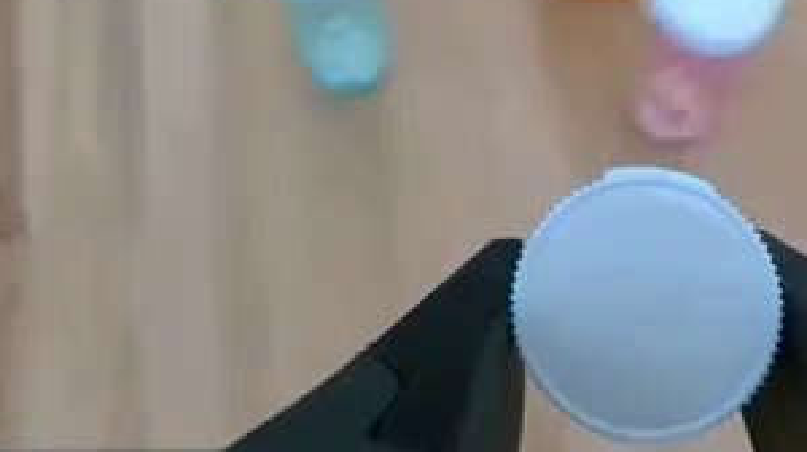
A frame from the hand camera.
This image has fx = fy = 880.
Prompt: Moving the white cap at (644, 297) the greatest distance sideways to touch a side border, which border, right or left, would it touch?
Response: left

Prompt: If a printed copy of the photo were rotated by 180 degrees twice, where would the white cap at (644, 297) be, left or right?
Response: right

